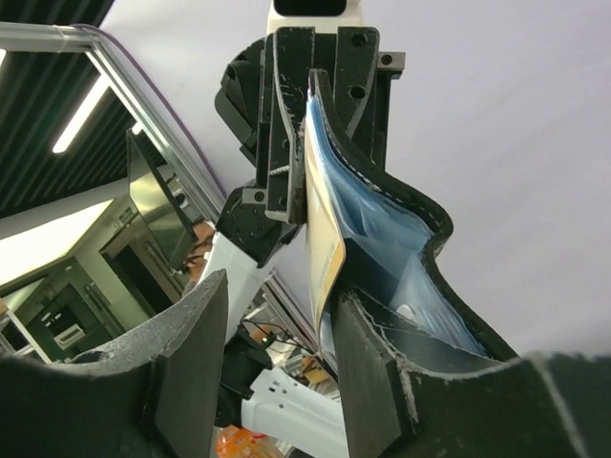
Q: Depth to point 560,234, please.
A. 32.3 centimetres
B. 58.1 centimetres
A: B. 58.1 centimetres
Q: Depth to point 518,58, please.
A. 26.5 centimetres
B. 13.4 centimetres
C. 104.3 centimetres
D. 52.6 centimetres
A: D. 52.6 centimetres
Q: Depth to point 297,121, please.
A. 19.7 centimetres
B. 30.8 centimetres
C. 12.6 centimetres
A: A. 19.7 centimetres
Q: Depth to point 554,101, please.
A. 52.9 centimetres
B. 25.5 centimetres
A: A. 52.9 centimetres
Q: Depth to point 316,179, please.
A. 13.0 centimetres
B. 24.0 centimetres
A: A. 13.0 centimetres
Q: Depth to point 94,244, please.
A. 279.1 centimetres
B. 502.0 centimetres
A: B. 502.0 centimetres
